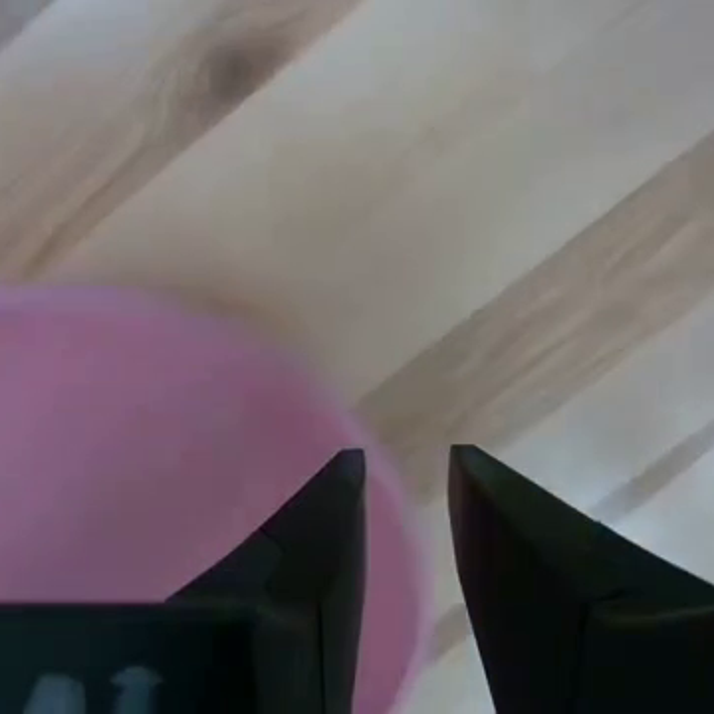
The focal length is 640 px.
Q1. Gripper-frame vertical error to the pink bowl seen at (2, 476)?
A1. The up/down move of the end effector in its own frame that lines it up with the pink bowl seen at (2, 476) is 39 mm down.

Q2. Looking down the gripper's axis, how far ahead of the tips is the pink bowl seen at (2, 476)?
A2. The approach depth from the fingertips to the pink bowl seen at (2, 476) is about 67 mm.

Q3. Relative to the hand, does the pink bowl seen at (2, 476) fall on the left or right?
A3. To center on the pink bowl seen at (2, 476), the arm must translate left.

